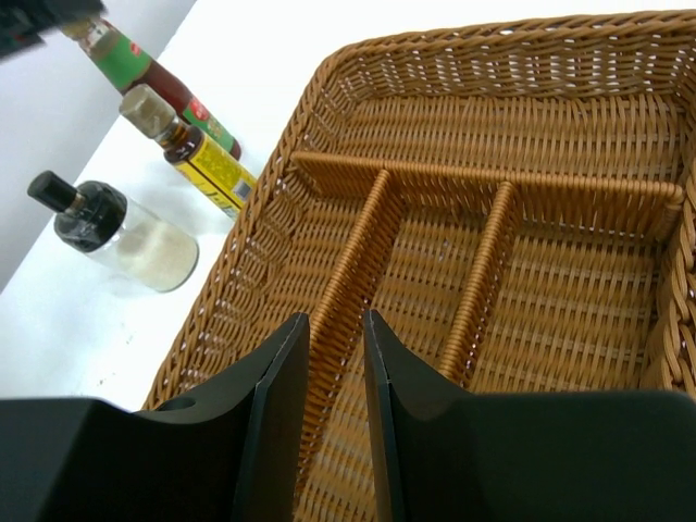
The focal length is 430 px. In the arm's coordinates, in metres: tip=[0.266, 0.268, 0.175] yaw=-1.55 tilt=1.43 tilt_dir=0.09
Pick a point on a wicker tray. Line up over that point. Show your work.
Wicker tray: pixel (482, 184)
Spot straight below the gripper: (441, 406)
Offset right in the picture ~ 0.054 m
Offset up in the picture ~ 0.120 m
Picture right, in the arm's axes = (cos(yaw), sin(yaw)) = (cos(-1.55), sin(-1.55)) = (0.021, -1.000)
Picture up, in the arm's axes = (-sin(yaw), cos(yaw)) = (1.000, 0.021)
Move = offset right * picture right + offset up * picture up = 0.054 * (0.021, -1.000) + 0.120 * (1.000, 0.021) = (0.121, -0.051) m
Goal = tip + move = (0.266, 0.268) + (0.121, -0.051) = (0.387, 0.217) m
Length of the move = sqrt(0.121**2 + (-0.051)**2) = 0.131 m
Lined up to begin with (within 0.02 m)? 0.131 >= 0.02, so no
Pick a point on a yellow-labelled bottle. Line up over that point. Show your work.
Yellow-labelled bottle: pixel (191, 151)
Spot straight below the gripper: (441, 406)
Offset right in the picture ~ -0.147 m
Offset up in the picture ~ 0.185 m
Picture right, in the arm's axes = (cos(yaw), sin(yaw)) = (cos(-1.55), sin(-1.55)) = (0.021, -1.000)
Picture up, in the arm's axes = (-sin(yaw), cos(yaw)) = (1.000, 0.021)
Move = offset right * picture right + offset up * picture up = -0.147 * (0.021, -1.000) + 0.185 * (1.000, 0.021) = (0.182, 0.151) m
Goal = tip + move = (0.266, 0.268) + (0.182, 0.151) = (0.448, 0.419) m
Length of the move = sqrt(0.182**2 + 0.151**2) = 0.236 m
Lined up to begin with (within 0.02 m)? 0.236 >= 0.02, so no
